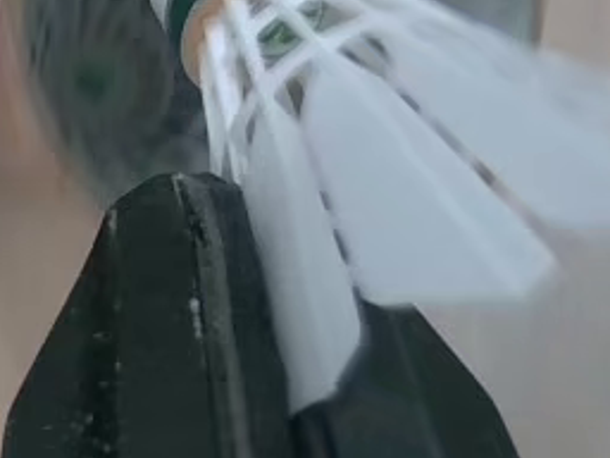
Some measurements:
the point at (125, 327) distance from lens	6.5 centimetres
the point at (308, 13) distance from lens	9.3 centimetres
the point at (63, 437) distance from lens	6.0 centimetres
the point at (234, 192) distance from lens	8.0 centimetres
the point at (458, 370) distance from lens	6.9 centimetres
the point at (117, 213) distance from lens	7.6 centimetres
the point at (129, 373) z-depth	6.2 centimetres
line length the point at (234, 192) to the point at (125, 327)	2.0 centimetres
